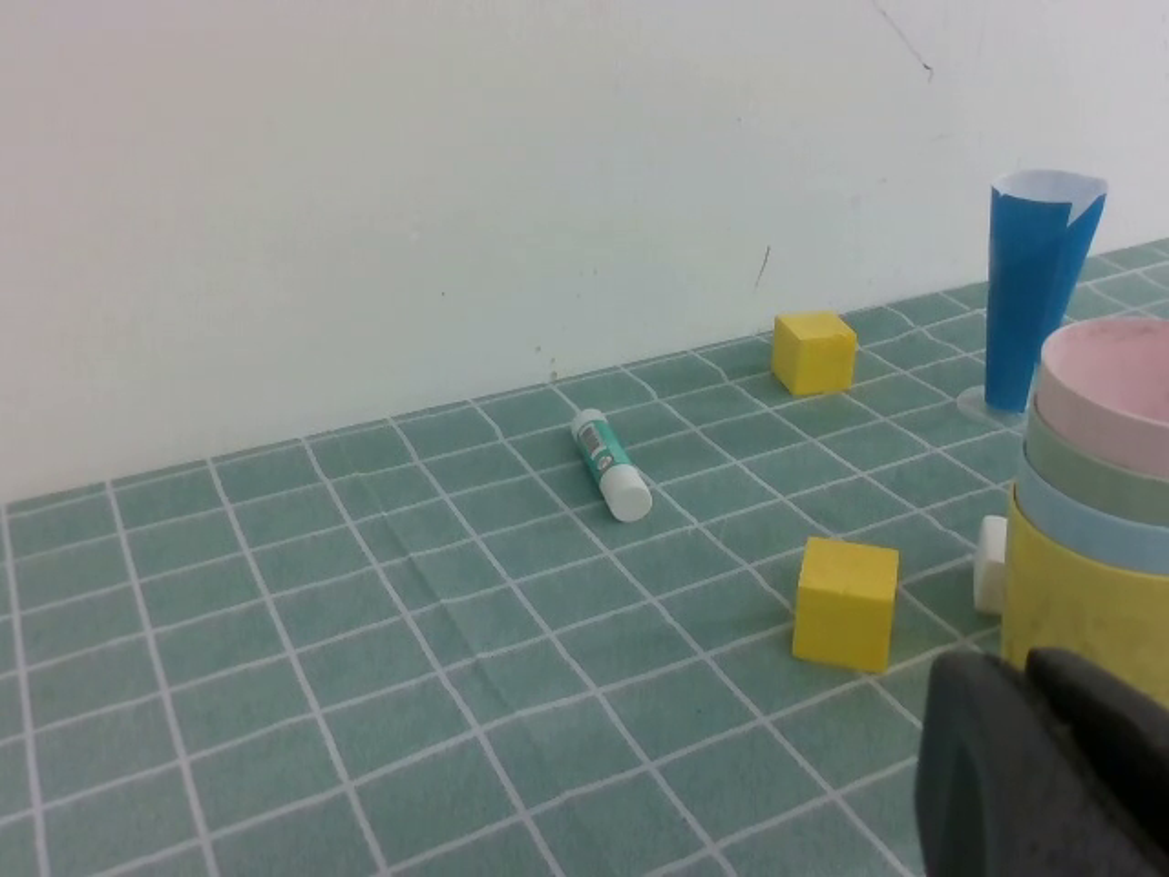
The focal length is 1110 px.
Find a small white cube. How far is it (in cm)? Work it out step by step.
Pixel: (992, 534)
Opposite edges: (989, 516), (989, 612)
Apparent size = 612 - 516 = 96 px
Physical size ≈ 4.2 cm
Depth = focal length × physical size / apparent size = 1110 × 4.2 / 96 = 48.6 cm
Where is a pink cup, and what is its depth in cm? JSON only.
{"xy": [1102, 393], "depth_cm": 37.3}
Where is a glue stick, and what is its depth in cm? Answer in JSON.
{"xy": [618, 479], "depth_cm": 54.0}
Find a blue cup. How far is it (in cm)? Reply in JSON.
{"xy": [1045, 211], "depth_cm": 56.8}
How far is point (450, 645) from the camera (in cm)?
46.4
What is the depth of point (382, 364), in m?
0.631
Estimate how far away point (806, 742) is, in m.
0.411
